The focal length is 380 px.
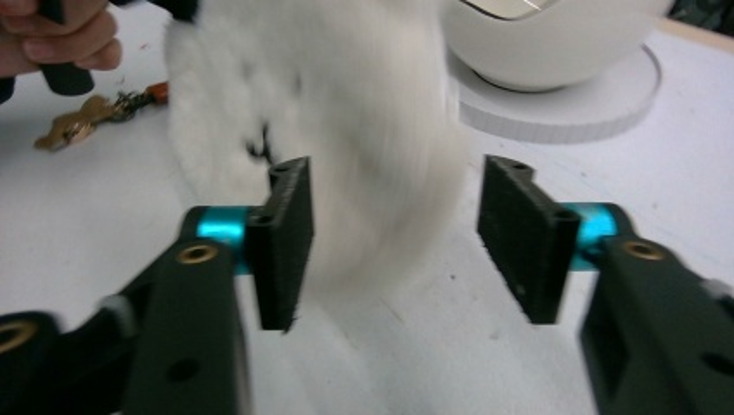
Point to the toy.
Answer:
[331,130]

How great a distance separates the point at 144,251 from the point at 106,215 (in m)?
0.043

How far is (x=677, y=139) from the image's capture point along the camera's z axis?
9.15 inches

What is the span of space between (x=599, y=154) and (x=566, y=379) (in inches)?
5.61

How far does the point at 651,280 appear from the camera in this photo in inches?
2.51

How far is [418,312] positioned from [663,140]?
0.638ft

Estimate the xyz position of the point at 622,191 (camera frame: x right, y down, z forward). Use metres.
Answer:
(0.142, -0.009, 0.208)

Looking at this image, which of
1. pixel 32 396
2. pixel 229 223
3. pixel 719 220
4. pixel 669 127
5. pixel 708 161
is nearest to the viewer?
pixel 32 396

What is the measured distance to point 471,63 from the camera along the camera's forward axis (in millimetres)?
240

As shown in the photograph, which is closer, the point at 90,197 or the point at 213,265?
the point at 213,265

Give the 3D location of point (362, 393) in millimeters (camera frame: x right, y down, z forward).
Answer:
(-2, 74, 149)

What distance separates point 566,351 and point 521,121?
13.9cm

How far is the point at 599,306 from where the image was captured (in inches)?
2.88

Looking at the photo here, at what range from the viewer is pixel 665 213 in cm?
19.6

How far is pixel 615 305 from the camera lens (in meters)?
0.066

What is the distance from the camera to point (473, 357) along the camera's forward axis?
155 mm

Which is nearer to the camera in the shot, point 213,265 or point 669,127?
point 213,265

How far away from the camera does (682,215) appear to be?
0.195 meters
